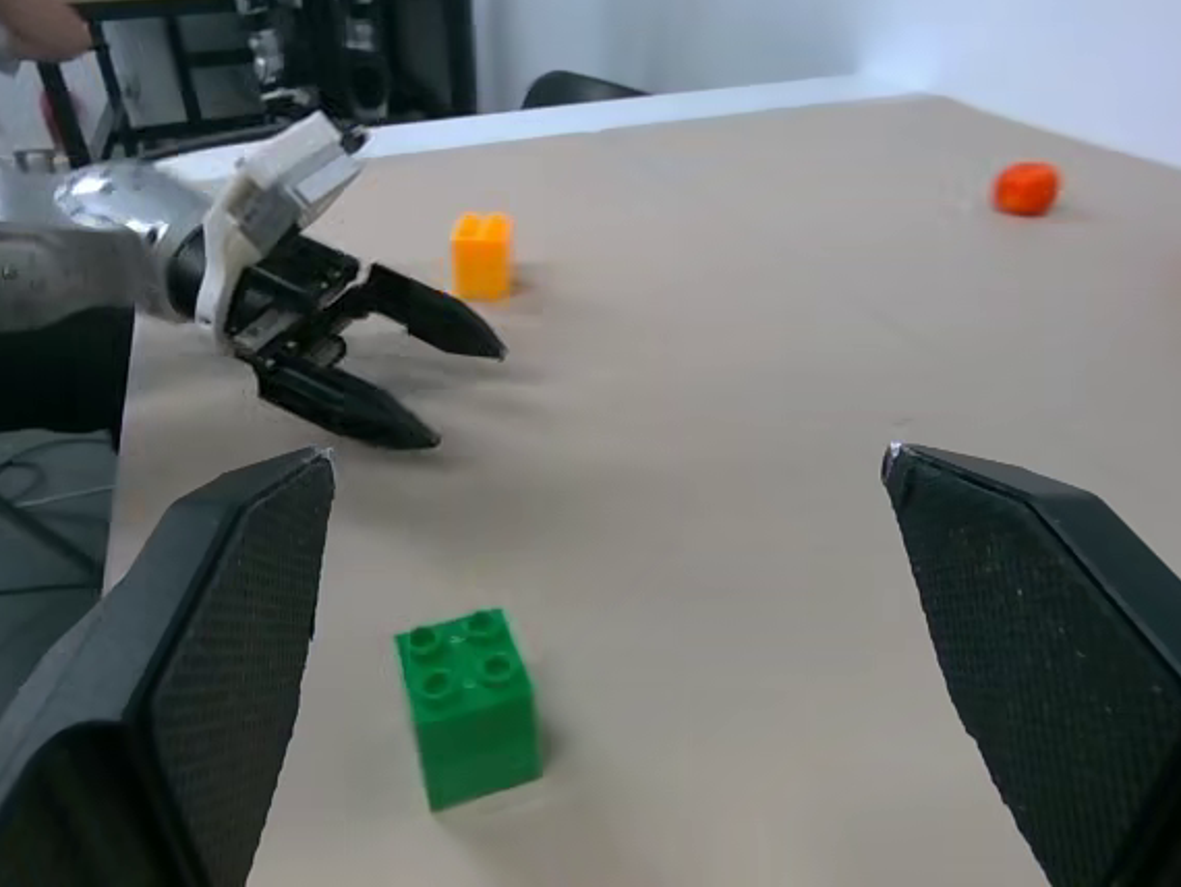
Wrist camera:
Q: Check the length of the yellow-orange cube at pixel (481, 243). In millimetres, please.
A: 47 mm.
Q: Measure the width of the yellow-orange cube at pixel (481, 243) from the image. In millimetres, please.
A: 32 mm.
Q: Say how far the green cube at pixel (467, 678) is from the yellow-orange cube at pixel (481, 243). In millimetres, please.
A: 288 mm.
